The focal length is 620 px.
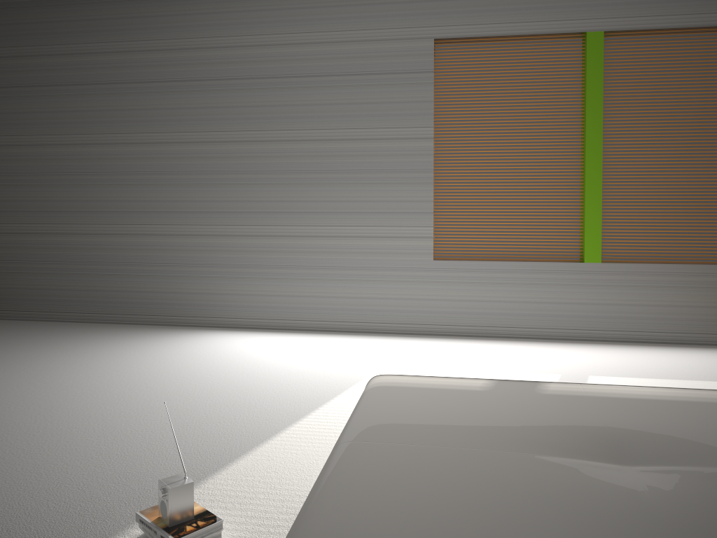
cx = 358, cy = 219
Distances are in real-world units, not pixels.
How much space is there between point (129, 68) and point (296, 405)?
3.85 m

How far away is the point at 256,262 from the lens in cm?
572

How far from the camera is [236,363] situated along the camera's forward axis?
4.52m

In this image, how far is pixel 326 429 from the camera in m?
3.23

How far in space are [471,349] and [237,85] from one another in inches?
123

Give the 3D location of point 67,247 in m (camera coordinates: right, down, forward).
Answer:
(-2.84, 0.27, 6.04)

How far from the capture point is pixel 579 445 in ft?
5.62

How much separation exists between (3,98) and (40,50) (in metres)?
0.62

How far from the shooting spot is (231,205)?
5742mm

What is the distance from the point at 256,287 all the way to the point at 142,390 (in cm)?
194

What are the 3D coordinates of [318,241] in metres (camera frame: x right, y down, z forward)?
(-0.37, 0.20, 5.61)

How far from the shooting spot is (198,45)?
5750mm

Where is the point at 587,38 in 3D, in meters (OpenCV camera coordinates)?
(1.91, -1.51, 5.17)

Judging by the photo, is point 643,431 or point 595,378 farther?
point 595,378

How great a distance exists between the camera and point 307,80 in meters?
5.58

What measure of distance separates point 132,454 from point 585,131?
4183 mm

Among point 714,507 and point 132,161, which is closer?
point 714,507

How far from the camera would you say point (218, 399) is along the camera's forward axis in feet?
12.2

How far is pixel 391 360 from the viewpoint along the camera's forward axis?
4614 mm

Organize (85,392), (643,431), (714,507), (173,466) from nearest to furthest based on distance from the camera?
(714,507), (643,431), (173,466), (85,392)

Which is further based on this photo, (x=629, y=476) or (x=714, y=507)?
(x=629, y=476)

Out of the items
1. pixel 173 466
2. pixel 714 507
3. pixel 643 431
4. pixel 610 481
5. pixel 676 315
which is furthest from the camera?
pixel 676 315

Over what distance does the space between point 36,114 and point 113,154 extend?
0.91 m
